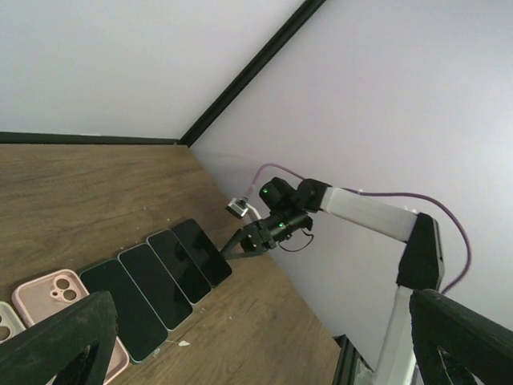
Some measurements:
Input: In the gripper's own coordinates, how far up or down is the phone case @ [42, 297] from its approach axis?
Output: down 7.9 in
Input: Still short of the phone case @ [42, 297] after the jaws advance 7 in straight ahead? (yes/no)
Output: yes
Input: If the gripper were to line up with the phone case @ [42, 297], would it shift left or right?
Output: left
